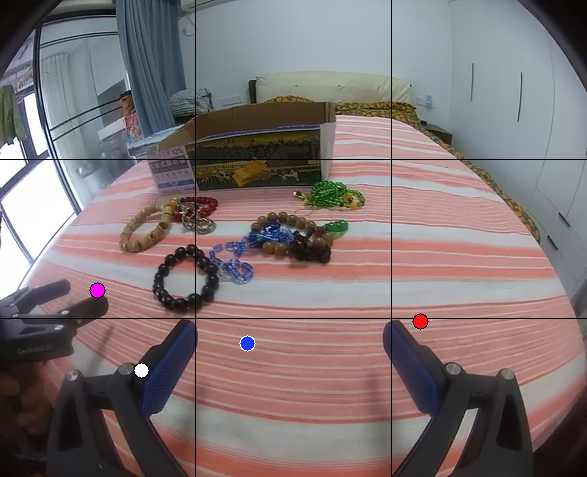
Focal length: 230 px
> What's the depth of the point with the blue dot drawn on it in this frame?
14.3 centimeters
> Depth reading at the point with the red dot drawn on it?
13.9 centimeters
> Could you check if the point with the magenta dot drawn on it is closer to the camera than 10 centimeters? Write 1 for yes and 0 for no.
0
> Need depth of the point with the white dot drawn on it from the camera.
6.1 centimeters
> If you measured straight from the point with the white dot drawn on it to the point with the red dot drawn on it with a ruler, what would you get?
16.9 centimeters
